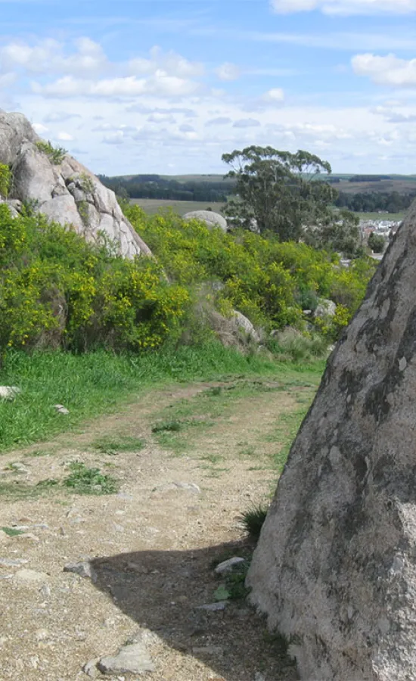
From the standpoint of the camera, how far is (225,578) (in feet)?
15.1

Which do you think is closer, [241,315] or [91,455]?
[91,455]

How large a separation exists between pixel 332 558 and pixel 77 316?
1030cm

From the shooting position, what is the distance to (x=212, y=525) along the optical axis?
19.2ft

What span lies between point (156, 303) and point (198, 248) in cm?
582

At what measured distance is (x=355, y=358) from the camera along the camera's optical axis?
3854 millimetres

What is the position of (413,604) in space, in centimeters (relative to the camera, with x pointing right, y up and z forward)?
(78, -100, 314)

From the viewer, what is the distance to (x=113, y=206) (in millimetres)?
18250

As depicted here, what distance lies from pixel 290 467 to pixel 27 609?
1.50 metres

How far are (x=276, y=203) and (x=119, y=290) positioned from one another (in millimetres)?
31460

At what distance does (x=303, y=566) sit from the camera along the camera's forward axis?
364 centimetres

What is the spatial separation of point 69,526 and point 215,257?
568 inches

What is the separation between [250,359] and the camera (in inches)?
613

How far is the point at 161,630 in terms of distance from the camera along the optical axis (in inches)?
157

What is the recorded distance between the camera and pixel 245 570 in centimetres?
460

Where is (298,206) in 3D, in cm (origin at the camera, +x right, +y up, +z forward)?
(483, 717, 4425)

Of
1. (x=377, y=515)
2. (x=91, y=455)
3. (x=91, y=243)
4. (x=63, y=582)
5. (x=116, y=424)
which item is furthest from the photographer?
(x=91, y=243)

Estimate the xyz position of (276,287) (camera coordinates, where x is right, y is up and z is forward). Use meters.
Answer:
(1.59, 1.22, 19.27)

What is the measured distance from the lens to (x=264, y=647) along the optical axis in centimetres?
373

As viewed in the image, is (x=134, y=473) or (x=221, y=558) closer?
(x=221, y=558)

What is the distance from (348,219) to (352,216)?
32cm

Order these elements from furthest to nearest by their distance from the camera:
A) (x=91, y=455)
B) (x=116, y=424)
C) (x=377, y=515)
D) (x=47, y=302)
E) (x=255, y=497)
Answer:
1. (x=47, y=302)
2. (x=116, y=424)
3. (x=91, y=455)
4. (x=255, y=497)
5. (x=377, y=515)

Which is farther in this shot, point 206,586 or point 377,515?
point 206,586
